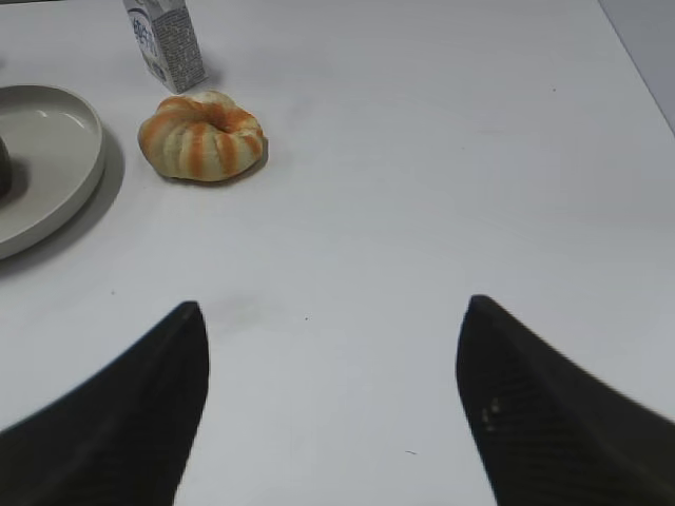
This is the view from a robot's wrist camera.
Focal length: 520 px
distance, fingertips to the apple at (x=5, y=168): 429 mm
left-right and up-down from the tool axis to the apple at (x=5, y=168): 270 mm to the left, 58 mm down
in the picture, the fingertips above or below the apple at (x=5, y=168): below
